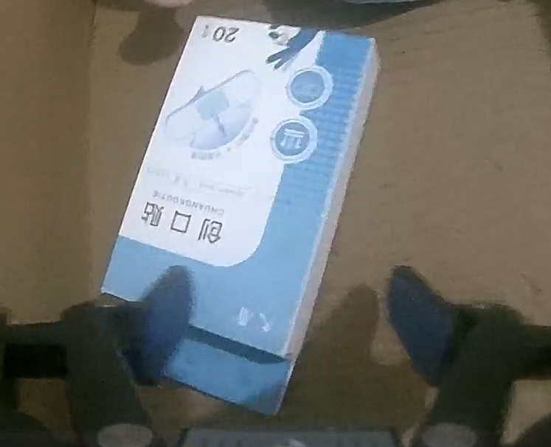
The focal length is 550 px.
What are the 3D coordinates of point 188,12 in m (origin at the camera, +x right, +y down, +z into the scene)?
(-0.039, -0.092, 0.228)

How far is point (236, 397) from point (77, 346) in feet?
0.348

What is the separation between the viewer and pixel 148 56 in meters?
0.230

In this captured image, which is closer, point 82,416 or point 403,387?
point 82,416

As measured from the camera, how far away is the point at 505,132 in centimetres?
18.6

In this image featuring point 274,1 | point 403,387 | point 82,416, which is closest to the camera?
point 82,416

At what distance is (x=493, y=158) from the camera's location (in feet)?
0.612

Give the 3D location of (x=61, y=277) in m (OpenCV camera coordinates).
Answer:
(-0.081, 0.022, 0.199)

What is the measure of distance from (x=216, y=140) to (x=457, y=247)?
9.2 centimetres

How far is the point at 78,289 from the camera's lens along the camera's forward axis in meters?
0.208

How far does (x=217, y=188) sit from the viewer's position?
184 mm

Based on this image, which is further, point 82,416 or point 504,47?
point 504,47

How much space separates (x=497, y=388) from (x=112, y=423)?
0.055 m

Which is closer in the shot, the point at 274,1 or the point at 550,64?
the point at 550,64

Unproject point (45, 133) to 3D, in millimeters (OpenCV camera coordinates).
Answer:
(-90, -33, 200)

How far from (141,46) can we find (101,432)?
0.654 ft

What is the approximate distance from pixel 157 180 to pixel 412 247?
0.093 metres

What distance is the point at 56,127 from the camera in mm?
208

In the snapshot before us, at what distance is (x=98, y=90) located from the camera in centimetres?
23.4

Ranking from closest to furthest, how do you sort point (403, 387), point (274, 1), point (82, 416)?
point (82, 416) → point (403, 387) → point (274, 1)

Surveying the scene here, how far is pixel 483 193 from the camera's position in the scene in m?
0.186

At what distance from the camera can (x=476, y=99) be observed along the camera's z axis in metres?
0.190

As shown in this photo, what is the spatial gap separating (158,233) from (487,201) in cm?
11.5
